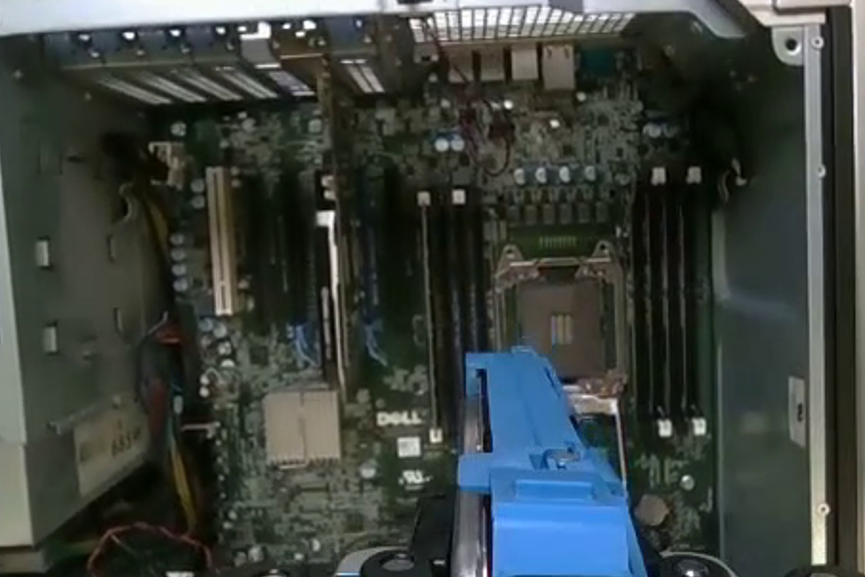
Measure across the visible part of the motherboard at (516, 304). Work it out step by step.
True span ~ 31.8 cm
Edge pixels: (179, 315), (710, 299)
Span in the image = sqrt((710 - 179)**2 + (315 - 299)**2) = 531 px
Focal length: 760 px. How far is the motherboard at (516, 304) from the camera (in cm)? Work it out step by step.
Depth = focal length * true span / span in the image = 760 * 31.8 / 531 = 45.5 cm
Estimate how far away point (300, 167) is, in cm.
45.0
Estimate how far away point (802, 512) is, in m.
0.333
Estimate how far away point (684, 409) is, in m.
0.456
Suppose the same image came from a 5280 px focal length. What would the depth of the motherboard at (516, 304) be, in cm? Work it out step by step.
Depth = focal length * true span / span in the image = 5280 * 31.8 / 531 = 316.2 cm
